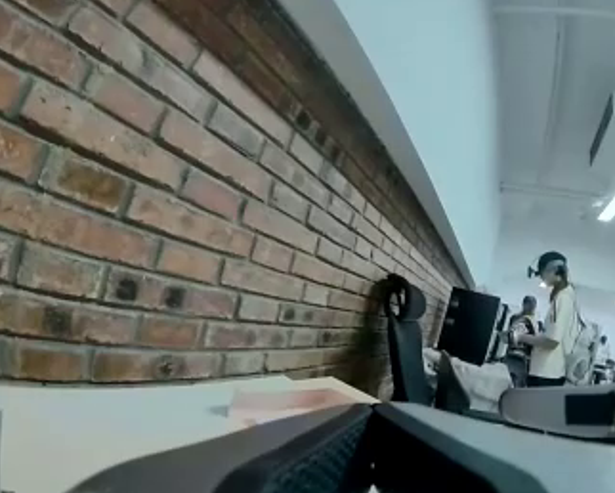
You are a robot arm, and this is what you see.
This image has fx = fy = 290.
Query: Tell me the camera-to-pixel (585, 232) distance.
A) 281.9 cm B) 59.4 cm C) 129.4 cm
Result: A)
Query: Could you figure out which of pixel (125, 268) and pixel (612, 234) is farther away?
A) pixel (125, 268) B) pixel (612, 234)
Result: B)
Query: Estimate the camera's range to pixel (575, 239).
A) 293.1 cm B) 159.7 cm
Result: A)
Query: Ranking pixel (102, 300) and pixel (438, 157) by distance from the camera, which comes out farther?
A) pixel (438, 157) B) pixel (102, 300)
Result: A)
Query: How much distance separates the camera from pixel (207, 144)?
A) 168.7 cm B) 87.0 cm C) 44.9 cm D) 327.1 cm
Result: C)
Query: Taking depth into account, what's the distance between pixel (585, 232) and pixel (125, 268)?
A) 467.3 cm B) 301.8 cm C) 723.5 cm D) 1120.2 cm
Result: A)
